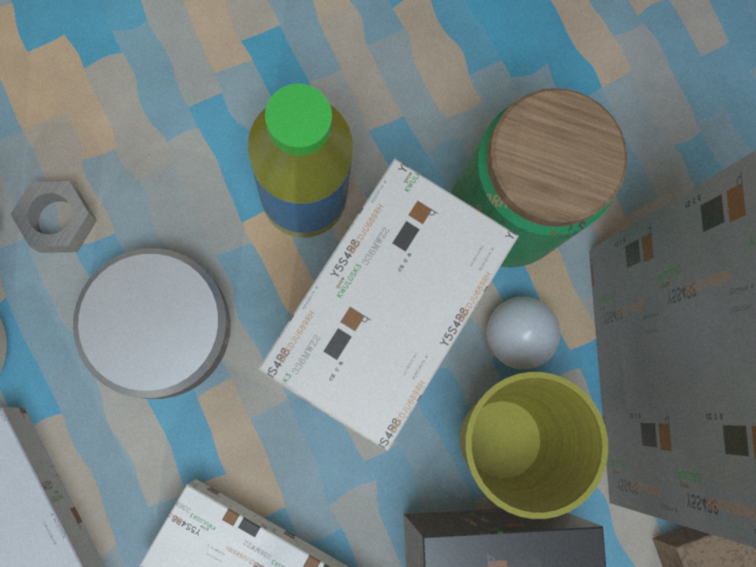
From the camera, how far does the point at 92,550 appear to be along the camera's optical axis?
1.614 feet

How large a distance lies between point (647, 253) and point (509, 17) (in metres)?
0.202

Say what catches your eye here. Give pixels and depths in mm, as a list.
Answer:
- nut (36, 204): 515 mm
- can (151, 324): 487 mm

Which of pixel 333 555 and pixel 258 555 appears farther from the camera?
pixel 333 555

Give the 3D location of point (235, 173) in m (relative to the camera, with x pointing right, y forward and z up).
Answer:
(-0.088, 0.539, 0.068)

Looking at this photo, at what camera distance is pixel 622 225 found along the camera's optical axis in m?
0.551

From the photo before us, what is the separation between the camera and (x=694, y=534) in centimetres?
49.9

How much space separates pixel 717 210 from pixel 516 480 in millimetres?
211

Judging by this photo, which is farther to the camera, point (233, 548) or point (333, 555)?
point (333, 555)

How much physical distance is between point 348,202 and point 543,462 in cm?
19.5

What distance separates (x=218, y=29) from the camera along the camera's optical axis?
0.552 meters

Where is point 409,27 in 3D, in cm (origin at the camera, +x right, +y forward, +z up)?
(2.0, 56.1, 16.4)

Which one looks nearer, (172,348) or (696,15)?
(172,348)

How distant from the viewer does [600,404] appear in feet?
1.749

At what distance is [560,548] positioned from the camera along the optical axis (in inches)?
16.69

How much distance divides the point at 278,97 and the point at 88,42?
0.699 feet

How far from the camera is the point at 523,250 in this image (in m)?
0.482

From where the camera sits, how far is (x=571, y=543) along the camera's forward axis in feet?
1.393
